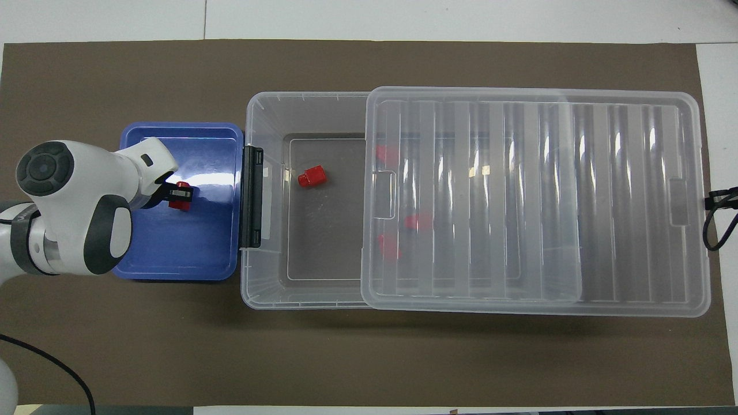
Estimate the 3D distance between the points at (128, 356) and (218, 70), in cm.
64.1
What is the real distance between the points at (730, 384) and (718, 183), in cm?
42.0
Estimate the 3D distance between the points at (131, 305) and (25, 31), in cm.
68.5
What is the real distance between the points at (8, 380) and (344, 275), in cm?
54.5
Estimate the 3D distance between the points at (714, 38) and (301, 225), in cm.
102.4
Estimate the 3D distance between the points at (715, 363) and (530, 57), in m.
0.75
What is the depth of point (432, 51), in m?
0.89
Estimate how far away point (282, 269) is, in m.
0.84
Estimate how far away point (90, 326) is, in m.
0.83
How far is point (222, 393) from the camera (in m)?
0.81
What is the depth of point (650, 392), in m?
0.81
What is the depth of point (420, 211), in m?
0.68
